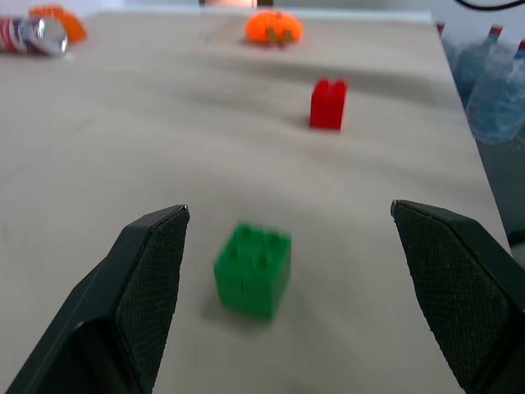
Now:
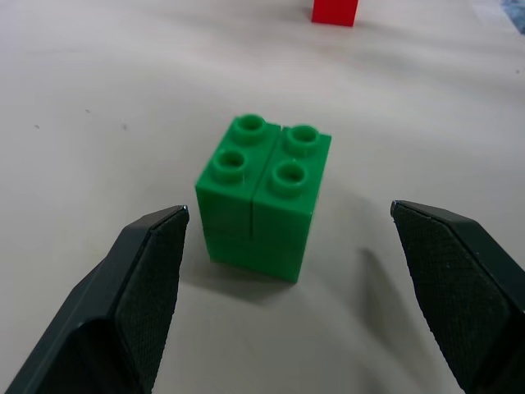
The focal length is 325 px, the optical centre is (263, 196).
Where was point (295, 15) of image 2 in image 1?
[299, 121]
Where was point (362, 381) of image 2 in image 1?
out of view
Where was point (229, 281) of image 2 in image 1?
[229, 320]
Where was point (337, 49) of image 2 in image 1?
[326, 152]
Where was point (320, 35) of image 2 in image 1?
[315, 140]
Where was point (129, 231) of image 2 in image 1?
on the gripper
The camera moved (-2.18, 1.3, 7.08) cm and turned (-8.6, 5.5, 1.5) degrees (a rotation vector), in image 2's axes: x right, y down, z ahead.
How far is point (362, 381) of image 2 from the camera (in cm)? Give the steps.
Same point in image 1: out of view, so can't triangulate
Depth by eye ≈ 8.3 cm
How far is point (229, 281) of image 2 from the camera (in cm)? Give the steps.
Same point in image 1: (229, 320)
Lens distortion: small
Without the rotation = (229, 320) rotated by (8.6, -5.5, -1.5) degrees = (202, 269)
Parallax in x = 202 − 229 = -27 px
Pixels from centre = 202 − 263 = -61 px
Depth = (focal length × move right − pixels from centre × move ahead) ÷ parallax = (325 × (-2.18) − (-61) × 7.08) ÷ (-27) = (-708.5 − (-431.88)) ÷ (-27) = -276.62 ÷ (-27) = 10.2 cm
